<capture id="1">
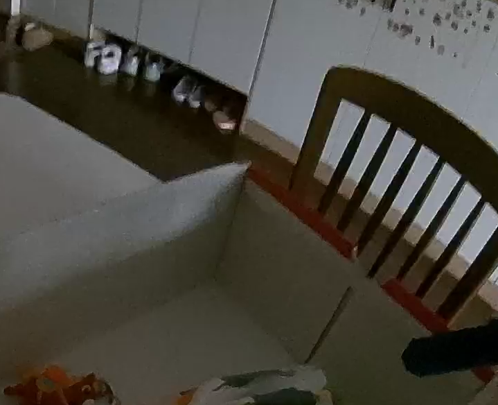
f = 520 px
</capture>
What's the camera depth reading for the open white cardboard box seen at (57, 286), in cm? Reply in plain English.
The depth of the open white cardboard box seen at (57, 286) is 26.9 cm.
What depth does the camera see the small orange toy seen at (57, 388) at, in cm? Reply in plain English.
From the lens, the small orange toy seen at (57, 388) is about 26.7 cm away.
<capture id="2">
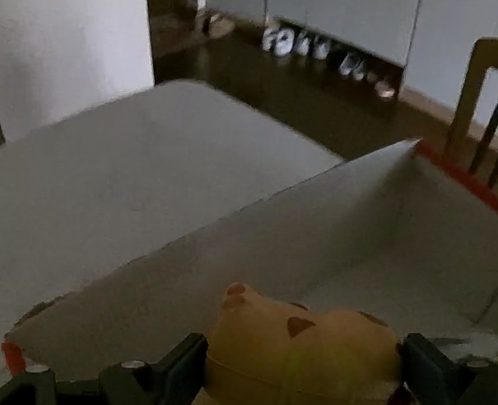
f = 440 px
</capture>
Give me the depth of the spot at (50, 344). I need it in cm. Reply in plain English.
From the lens, the spot at (50, 344) is about 18.7 cm away.
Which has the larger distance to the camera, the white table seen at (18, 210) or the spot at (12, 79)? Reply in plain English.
Between the spot at (12, 79) and the white table seen at (18, 210), the one that lies farther from the camera is the spot at (12, 79).
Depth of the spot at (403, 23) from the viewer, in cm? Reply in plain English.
The spot at (403, 23) has a depth from the camera of 183.5 cm.
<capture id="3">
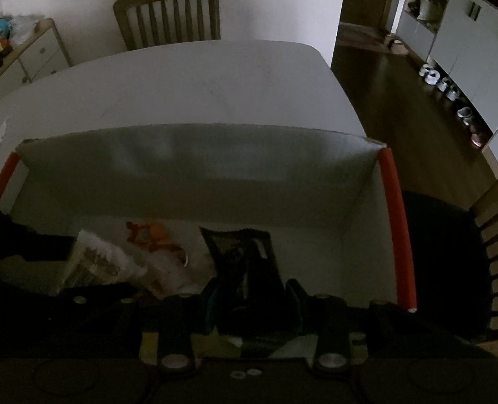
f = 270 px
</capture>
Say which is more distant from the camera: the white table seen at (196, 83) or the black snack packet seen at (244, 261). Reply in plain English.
Between the white table seen at (196, 83) and the black snack packet seen at (244, 261), the object deeper in the scene is the white table.
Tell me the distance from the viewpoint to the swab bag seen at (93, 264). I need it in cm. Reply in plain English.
The camera sees the swab bag seen at (93, 264) at a depth of 14.1 cm.
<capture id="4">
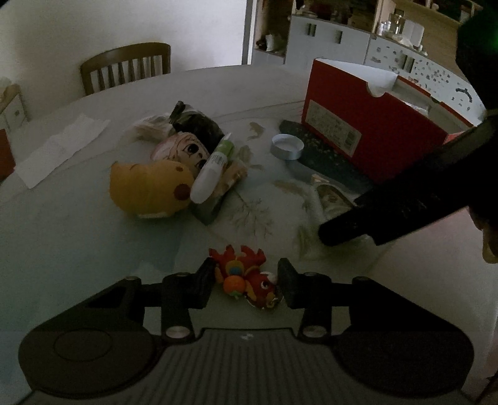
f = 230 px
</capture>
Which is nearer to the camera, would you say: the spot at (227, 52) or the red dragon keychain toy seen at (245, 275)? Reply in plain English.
Comparing how far the spot at (227, 52) and the red dragon keychain toy seen at (245, 275) are from the camera, the nearer is the red dragon keychain toy seen at (245, 275).
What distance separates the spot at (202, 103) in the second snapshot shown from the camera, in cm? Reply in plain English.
Relative to the camera, the spot at (202, 103) in the second snapshot shown sits at a depth of 52.8 cm.
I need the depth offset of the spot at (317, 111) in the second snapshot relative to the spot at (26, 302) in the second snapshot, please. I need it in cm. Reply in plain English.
The spot at (317, 111) in the second snapshot sits deeper in the scene than the spot at (26, 302) in the second snapshot, by 167.3 cm.
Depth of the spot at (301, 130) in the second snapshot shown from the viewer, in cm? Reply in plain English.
The spot at (301, 130) in the second snapshot shown lies at roughly 187.3 cm from the camera.
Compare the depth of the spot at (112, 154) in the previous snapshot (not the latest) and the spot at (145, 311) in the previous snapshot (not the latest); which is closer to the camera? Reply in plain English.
Of the two, the spot at (112, 154) in the previous snapshot (not the latest) and the spot at (145, 311) in the previous snapshot (not the latest), the one nearest the camera is the spot at (145, 311) in the previous snapshot (not the latest).
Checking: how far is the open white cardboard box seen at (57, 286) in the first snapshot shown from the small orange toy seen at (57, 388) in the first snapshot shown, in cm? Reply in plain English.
Between the open white cardboard box seen at (57, 286) in the first snapshot shown and the small orange toy seen at (57, 388) in the first snapshot shown, the distance is 6.0 cm.
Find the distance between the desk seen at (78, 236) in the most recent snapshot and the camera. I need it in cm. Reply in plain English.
The camera sees the desk seen at (78, 236) in the most recent snapshot at a depth of 17.6 cm.
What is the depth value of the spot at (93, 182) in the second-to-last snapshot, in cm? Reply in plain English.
The range from the camera to the spot at (93, 182) in the second-to-last snapshot is 18.4 cm.
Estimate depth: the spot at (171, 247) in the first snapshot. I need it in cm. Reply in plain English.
Seen from the camera, the spot at (171, 247) in the first snapshot lies at a depth of 33.3 cm.
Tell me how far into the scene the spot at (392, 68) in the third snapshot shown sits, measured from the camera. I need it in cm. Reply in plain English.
In camera coordinates, the spot at (392, 68) in the third snapshot shown has a depth of 178.1 cm.
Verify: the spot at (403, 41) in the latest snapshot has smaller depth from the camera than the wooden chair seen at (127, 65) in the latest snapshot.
no
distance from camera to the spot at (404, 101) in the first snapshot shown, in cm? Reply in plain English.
The image puts the spot at (404, 101) in the first snapshot shown at a depth of 90.7 cm.
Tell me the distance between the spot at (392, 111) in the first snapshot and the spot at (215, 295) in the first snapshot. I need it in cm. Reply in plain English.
A string stretched from the spot at (392, 111) in the first snapshot to the spot at (215, 295) in the first snapshot would measure 65.1 cm.
